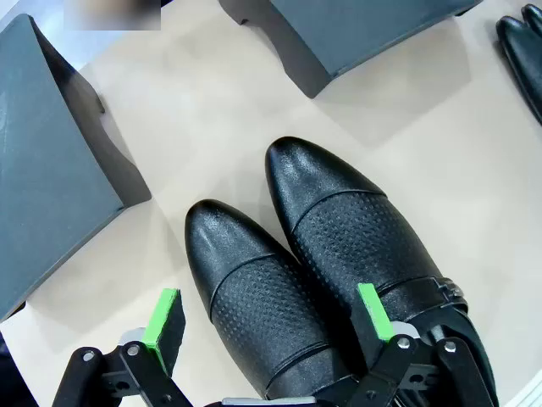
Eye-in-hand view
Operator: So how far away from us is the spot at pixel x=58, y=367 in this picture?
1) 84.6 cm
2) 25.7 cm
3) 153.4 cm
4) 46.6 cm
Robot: 2) 25.7 cm
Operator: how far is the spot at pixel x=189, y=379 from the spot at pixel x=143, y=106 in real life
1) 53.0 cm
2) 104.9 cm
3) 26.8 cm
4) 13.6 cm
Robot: 3) 26.8 cm
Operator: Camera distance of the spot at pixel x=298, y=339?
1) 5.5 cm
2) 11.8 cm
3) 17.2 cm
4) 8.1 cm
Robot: 3) 17.2 cm
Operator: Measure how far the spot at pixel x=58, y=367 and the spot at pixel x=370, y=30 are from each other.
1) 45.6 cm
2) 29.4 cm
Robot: 1) 45.6 cm
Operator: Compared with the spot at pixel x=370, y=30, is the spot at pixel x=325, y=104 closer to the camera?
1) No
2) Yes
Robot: 1) No
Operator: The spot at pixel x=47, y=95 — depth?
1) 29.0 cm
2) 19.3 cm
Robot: 2) 19.3 cm
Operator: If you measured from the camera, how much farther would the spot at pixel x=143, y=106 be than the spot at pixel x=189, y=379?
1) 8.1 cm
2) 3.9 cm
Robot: 2) 3.9 cm
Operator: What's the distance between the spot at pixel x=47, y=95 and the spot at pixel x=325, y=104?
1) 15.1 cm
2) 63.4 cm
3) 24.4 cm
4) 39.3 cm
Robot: 3) 24.4 cm
